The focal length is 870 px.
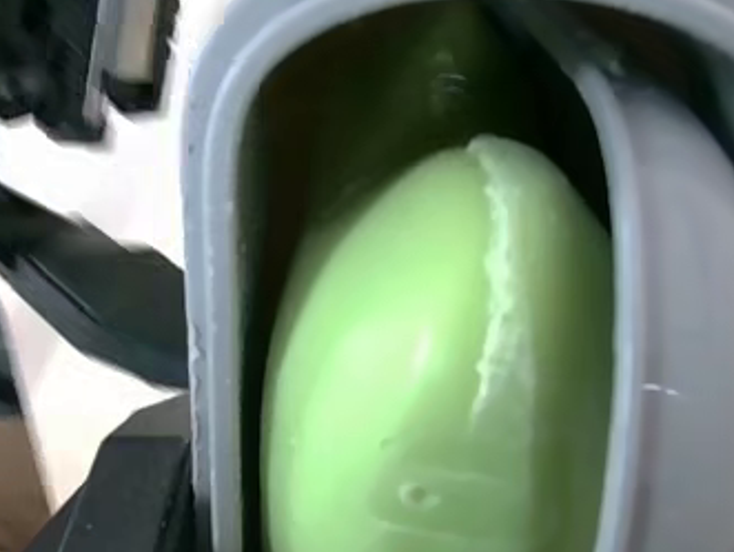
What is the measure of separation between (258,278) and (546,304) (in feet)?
0.073

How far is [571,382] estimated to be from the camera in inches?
2.15

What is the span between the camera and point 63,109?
0.167m

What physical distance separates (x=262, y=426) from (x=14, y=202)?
0.404 feet

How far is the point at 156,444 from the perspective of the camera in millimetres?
71

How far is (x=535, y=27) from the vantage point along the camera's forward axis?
0.063 metres

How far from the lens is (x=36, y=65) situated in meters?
0.161

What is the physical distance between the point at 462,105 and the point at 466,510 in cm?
3.1

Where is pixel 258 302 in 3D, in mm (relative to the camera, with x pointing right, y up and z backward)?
(-8, -2, -65)

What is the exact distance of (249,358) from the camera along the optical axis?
0.212 ft

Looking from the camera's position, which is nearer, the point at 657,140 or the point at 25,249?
the point at 657,140

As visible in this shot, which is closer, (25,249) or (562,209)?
(562,209)

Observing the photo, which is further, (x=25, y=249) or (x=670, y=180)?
(x=25, y=249)

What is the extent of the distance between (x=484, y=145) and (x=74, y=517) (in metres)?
0.041

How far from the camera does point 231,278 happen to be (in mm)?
61

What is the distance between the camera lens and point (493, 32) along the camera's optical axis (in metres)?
0.068

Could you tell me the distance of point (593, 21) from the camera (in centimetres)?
6.2

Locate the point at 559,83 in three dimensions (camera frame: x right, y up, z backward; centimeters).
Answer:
(1.4, 1.4, -6.6)

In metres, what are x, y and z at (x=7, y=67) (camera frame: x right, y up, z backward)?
(-0.065, 0.038, -0.157)

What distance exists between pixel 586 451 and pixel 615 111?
2.2 centimetres

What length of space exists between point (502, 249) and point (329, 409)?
0.049 feet
